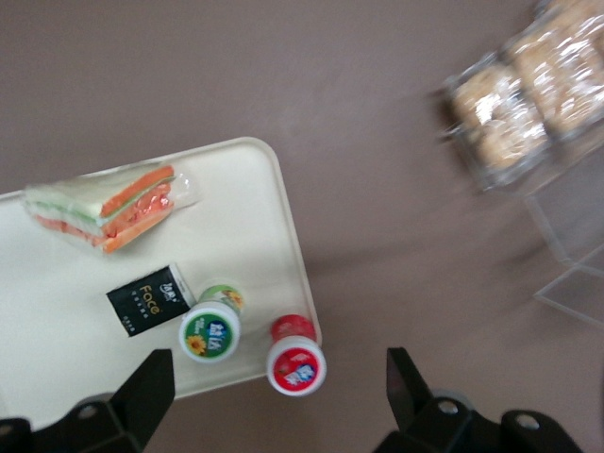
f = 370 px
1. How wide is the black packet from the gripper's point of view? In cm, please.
5.2 cm
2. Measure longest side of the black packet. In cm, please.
7.6 cm
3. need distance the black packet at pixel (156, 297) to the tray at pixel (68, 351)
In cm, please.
13.4 cm
